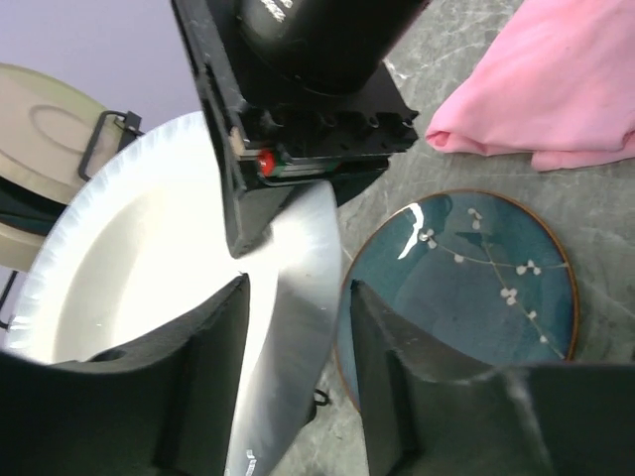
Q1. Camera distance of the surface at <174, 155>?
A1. About 0.219 meters.

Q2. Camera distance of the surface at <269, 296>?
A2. About 0.172 meters.

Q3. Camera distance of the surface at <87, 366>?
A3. About 0.065 meters.

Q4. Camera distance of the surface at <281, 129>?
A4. About 0.124 meters.

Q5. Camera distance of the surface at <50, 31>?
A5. About 0.604 meters.

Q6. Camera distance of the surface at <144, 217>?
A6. About 0.231 meters.

